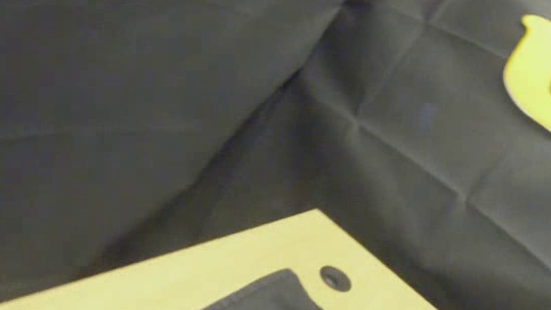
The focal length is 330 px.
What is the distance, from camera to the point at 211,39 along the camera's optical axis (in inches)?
33.85

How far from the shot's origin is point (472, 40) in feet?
2.42

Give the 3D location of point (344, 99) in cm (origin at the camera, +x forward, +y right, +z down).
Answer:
(98.7, 21.0, -20.4)

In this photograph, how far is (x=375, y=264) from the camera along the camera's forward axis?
588 mm

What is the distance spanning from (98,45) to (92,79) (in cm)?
9.6

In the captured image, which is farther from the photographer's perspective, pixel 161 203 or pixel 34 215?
pixel 161 203

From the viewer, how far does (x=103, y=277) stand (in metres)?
0.30

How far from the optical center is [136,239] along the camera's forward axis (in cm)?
111.0

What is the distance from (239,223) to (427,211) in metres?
0.73

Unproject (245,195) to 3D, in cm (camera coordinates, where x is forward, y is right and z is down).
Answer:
(122.3, -11.4, 17.2)

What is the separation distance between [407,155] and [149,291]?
28.54 inches

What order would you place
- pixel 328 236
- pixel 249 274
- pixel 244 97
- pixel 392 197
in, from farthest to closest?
pixel 244 97
pixel 392 197
pixel 328 236
pixel 249 274

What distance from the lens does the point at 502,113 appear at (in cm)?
65.7

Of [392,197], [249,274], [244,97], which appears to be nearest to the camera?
[249,274]

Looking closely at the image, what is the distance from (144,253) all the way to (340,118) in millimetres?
956

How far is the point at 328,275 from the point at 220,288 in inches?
7.98

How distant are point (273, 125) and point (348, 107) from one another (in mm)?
313

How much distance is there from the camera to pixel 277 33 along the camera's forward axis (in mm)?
994

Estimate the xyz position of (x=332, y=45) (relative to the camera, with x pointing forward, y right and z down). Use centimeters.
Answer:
(106.3, 18.5, -44.3)

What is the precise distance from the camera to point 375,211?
84.5cm

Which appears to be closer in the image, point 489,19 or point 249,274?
point 249,274

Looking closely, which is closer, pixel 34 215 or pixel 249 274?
pixel 249 274

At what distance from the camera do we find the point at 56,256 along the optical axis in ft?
2.68
